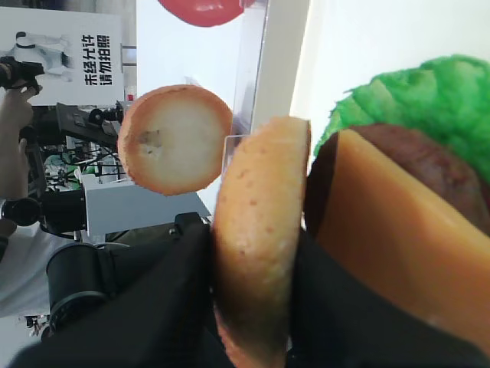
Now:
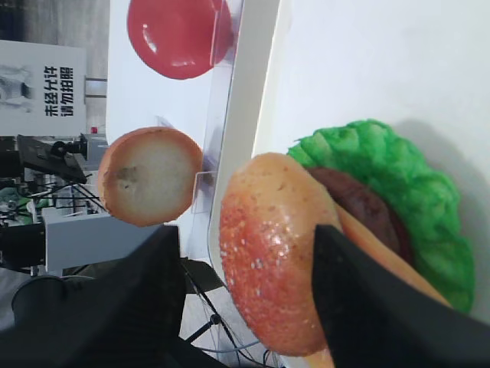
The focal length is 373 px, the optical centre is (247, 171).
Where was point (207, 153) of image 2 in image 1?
[237, 114]
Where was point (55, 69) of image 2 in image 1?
[92, 37]
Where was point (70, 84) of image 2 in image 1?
[107, 53]
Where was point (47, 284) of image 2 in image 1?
[80, 251]
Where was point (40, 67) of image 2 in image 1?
[77, 36]
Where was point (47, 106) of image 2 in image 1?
[87, 75]
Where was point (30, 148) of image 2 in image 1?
[68, 116]
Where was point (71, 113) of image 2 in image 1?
[110, 81]
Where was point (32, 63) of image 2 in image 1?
[70, 32]
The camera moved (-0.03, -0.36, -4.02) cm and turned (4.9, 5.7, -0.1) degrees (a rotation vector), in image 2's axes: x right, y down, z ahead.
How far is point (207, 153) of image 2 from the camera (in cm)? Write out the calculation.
In image 1: (237, 114)
Lens distortion: small
With the camera's turn undone = (237, 114) rotated by (-4.9, -5.7, 0.1) degrees = (200, 146)
Disparity in x = 200 - 207 = -7 px, too small to triangulate
Depth ≈ 32.1 cm
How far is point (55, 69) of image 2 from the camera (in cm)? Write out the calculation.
In image 1: (92, 37)
Lens distortion: small
With the camera's turn undone = (92, 37) rotated by (-4.9, -5.7, 0.1) degrees = (52, 66)
Disparity in x = 52 - 55 = -3 px, too small to triangulate
Depth ≈ 243.7 cm
